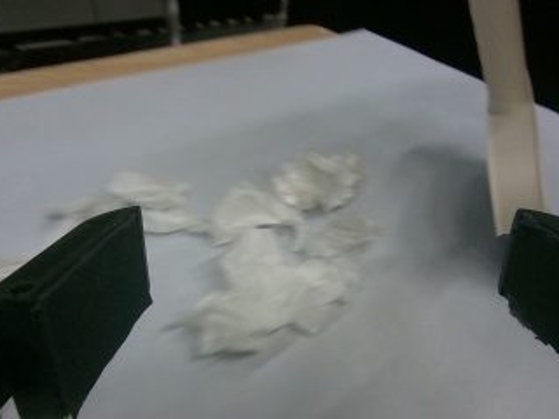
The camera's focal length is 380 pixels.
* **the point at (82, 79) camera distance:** 39.7 cm
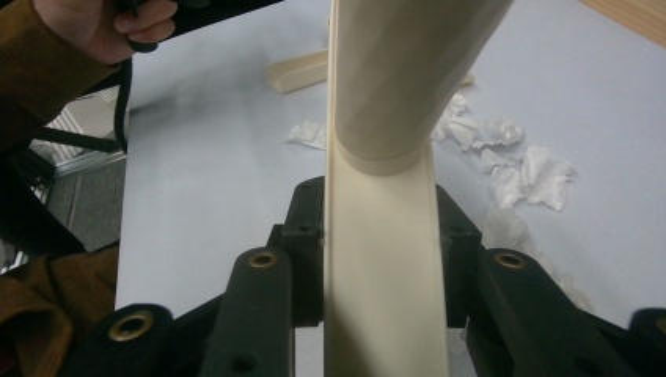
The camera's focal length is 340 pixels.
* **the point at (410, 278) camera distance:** 7.6 cm
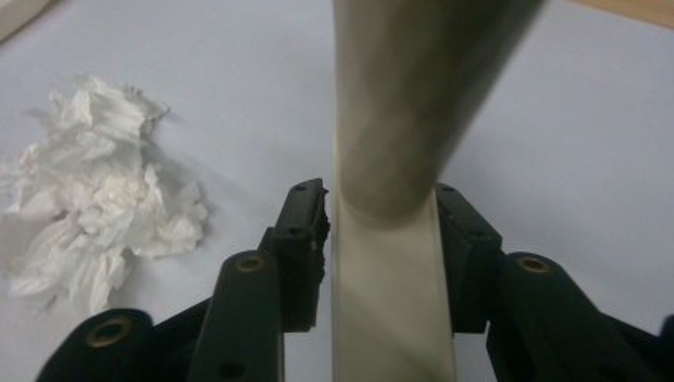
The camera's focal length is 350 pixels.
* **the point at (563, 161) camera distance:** 18.4 cm
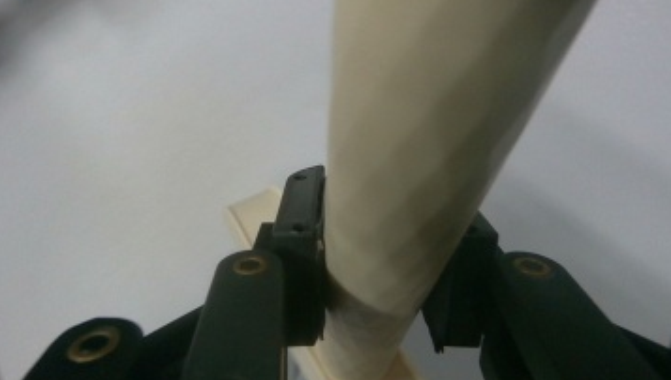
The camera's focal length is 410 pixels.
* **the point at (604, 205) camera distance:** 19.0 cm
